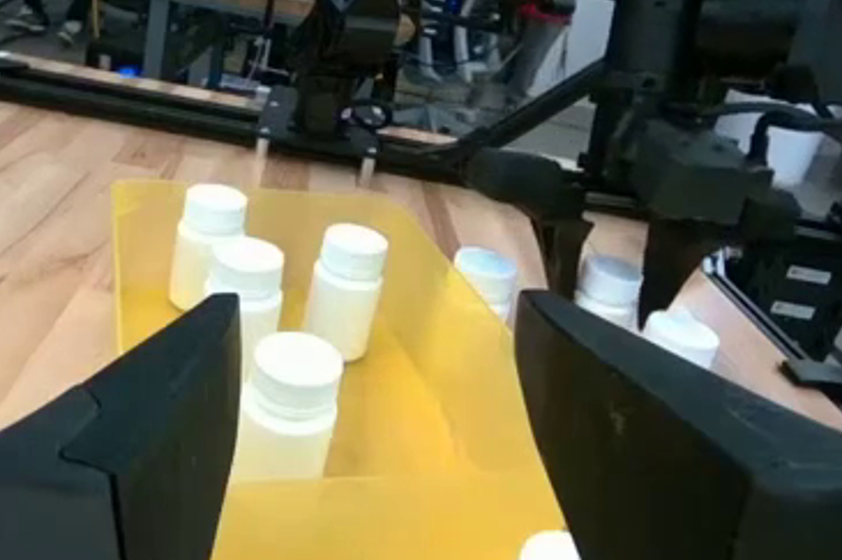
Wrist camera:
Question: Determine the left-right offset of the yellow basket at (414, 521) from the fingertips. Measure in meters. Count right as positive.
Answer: +0.023

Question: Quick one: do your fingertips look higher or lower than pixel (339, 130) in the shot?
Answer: lower

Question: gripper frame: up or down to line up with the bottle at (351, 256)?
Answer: down

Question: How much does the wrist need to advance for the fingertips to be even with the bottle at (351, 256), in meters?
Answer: 0.273

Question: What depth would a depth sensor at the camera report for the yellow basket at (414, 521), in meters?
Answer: 0.264

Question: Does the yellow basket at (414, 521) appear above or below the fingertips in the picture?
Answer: below

